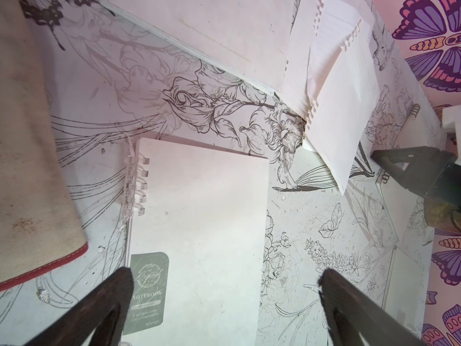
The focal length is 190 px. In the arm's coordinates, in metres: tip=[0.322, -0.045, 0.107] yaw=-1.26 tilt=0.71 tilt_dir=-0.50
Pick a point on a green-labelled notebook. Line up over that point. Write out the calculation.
Green-labelled notebook: at (200, 209)
Spot straight below the gripper: (172, 230)
Gap right in the image ~ 0.028 m
Gap up in the image ~ 0.014 m
Image right, in the arm's axes = (cos(yaw), sin(yaw)) = (cos(-1.26), sin(-1.26)) = (0.306, -0.952)
Image up, in the arm's axes = (-sin(yaw), cos(yaw)) = (0.952, 0.306)
Move = gap right * image right + gap up * image up = 0.028 * (0.306, -0.952) + 0.014 * (0.952, 0.306) = (0.022, -0.022) m
Goal = tip + move = (0.322, -0.045) + (0.022, -0.022) = (0.344, -0.067) m
Distance to move = sqrt(0.022**2 + (-0.022)**2) = 0.031 m
Lined up already (within 0.02 m)? 0.031 >= 0.02, so no
